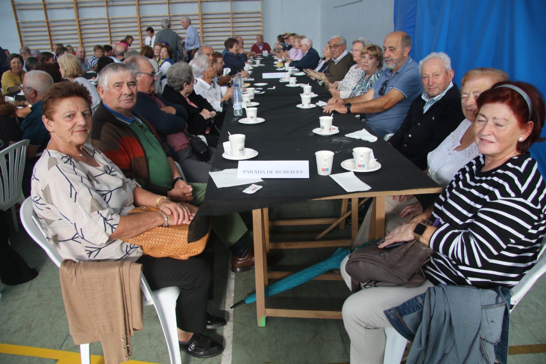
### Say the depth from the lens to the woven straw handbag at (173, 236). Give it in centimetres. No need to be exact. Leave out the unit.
160

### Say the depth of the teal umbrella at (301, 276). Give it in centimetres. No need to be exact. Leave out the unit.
206

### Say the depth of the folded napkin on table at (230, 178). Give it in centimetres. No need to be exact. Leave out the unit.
166

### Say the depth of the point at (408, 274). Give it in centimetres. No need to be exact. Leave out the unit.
143

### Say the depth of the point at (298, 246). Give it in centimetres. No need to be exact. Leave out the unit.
244

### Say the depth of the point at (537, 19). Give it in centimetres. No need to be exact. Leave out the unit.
209

